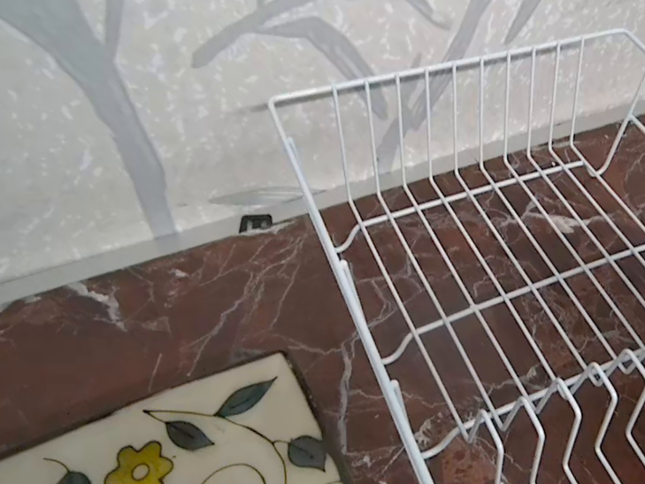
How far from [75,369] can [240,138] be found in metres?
0.205

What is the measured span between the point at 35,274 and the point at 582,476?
438mm

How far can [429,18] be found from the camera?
51.7 cm

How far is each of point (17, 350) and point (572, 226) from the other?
17.52 inches

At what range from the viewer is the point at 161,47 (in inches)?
18.56

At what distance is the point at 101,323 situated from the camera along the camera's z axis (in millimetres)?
492

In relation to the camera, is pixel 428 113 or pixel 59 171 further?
pixel 428 113

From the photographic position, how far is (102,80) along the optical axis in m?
0.475

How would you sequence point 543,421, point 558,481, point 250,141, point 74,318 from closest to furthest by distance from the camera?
point 558,481 → point 543,421 → point 74,318 → point 250,141

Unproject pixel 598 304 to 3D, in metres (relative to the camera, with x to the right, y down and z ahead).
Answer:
(0.228, 0.048, 0.452)

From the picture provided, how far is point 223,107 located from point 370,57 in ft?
0.416

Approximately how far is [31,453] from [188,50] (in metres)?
0.268

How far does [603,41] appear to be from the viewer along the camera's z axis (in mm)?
594

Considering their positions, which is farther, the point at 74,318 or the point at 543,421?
the point at 74,318

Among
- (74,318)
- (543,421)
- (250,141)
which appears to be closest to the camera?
(543,421)

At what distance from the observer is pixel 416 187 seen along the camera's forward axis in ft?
1.851

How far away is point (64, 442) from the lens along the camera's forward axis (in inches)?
15.12

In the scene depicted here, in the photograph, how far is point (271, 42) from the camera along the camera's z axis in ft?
1.611

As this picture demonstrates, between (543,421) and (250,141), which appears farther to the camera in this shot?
(250,141)

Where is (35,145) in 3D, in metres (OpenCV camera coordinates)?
(-0.192, -0.062, 0.490)

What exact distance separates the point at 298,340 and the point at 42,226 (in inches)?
8.65

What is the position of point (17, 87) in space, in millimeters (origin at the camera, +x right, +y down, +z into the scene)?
(-191, -94, 462)

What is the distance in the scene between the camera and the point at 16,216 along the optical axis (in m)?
0.521
